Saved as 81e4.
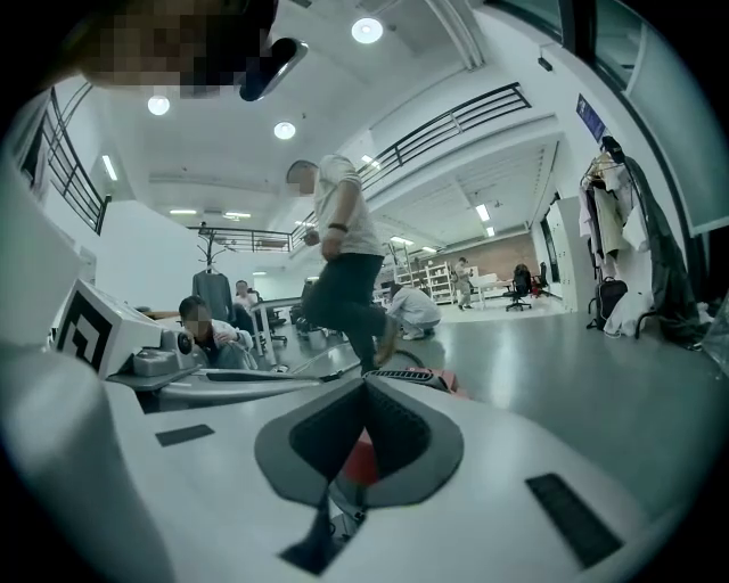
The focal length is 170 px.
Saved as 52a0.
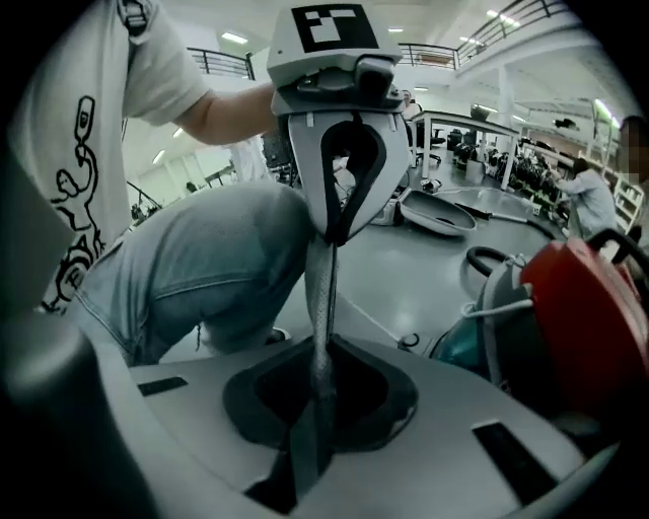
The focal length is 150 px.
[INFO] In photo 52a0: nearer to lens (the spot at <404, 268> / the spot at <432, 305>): The spot at <432, 305>
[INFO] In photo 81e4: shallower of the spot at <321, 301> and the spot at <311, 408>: The spot at <311, 408>
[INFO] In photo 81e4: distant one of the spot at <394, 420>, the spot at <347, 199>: The spot at <347, 199>
